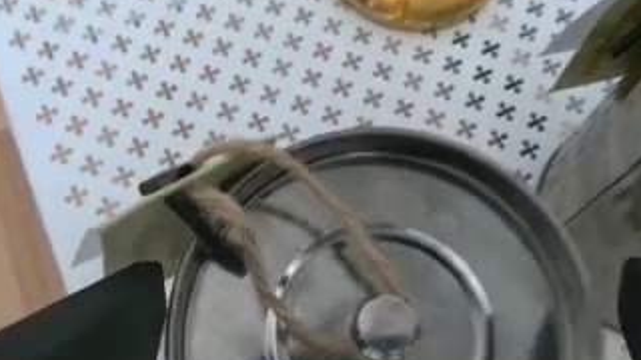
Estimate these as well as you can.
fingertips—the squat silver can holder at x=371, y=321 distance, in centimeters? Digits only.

0.8

